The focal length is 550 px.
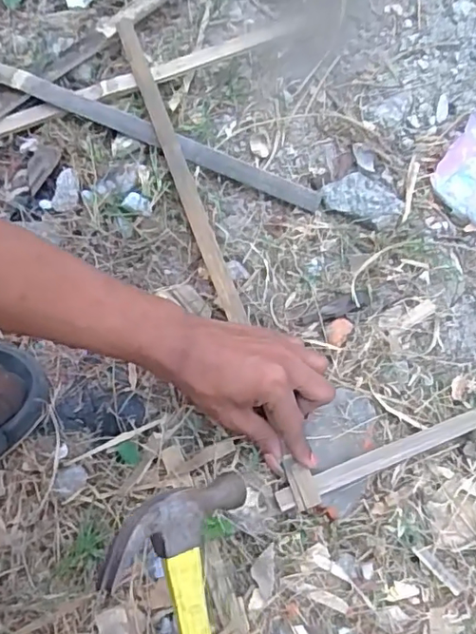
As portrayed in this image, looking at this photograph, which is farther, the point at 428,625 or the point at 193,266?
the point at 193,266

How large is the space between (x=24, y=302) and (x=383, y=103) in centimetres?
41.1

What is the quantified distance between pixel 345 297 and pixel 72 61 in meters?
0.371

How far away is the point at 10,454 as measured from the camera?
0.477 meters

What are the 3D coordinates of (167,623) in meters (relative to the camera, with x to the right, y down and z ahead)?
(-0.054, 0.235, 0.414)

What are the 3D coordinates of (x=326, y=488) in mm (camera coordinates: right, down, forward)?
(69, 134, 422)

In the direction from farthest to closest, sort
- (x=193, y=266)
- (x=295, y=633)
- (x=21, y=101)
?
(x=21, y=101) > (x=193, y=266) > (x=295, y=633)

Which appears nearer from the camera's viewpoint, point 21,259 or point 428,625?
point 21,259

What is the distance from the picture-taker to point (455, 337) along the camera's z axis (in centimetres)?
48.3

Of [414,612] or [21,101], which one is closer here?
[414,612]

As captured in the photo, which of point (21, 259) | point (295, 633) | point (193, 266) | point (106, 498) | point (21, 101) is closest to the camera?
point (21, 259)

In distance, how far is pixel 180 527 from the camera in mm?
316

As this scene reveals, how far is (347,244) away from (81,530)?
0.339 m

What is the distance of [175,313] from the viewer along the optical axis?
403 millimetres

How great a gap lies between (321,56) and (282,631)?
1.751 ft

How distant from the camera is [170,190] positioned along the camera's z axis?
528 millimetres

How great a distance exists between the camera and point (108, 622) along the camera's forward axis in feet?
1.340

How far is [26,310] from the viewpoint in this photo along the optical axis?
0.333 m

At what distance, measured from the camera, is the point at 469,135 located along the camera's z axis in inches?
21.29

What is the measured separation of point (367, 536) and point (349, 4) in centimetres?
52.9

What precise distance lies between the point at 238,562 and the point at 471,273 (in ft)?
1.068

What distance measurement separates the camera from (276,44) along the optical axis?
571mm

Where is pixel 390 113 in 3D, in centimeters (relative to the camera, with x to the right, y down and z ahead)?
(15.3, -20.2, 55.6)
